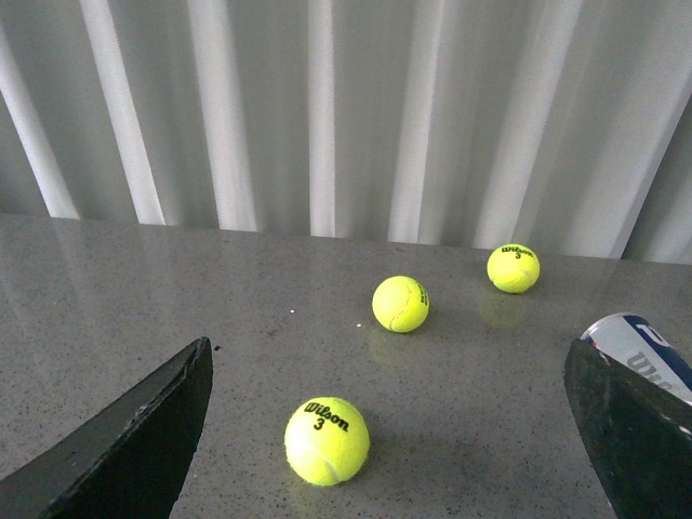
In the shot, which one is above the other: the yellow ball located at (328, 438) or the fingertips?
The fingertips
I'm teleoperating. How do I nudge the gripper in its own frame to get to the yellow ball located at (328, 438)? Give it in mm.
Left by 22 millimetres, down by 202 millimetres, forward by 136 millimetres
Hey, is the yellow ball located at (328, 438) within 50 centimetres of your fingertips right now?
Yep
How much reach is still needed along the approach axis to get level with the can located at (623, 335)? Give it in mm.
Approx. 196 millimetres
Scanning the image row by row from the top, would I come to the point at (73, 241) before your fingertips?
Yep
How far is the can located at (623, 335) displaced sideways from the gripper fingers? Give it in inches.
Right by 8.6 inches
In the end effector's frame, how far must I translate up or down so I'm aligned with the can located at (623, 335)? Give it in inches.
Down by 6.1 inches
